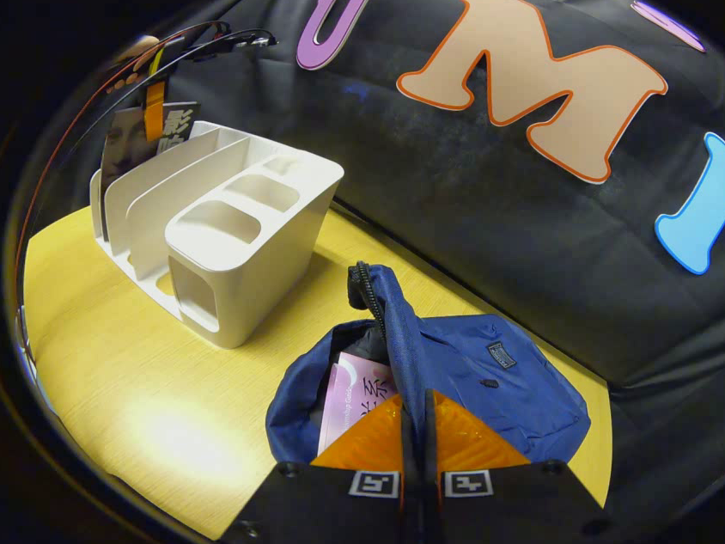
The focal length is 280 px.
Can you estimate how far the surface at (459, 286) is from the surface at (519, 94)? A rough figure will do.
~44 cm
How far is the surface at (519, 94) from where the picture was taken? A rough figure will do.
~27 cm
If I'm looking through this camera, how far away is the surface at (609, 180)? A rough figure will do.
~27 cm
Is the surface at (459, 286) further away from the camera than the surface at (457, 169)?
Yes
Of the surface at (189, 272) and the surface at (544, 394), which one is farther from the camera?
The surface at (544, 394)
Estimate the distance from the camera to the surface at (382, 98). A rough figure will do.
~39 cm
